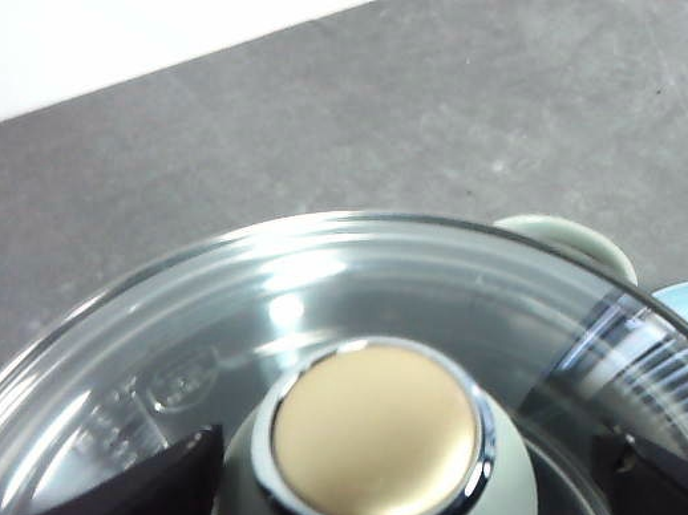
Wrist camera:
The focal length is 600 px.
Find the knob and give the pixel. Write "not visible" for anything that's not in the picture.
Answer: 376,479
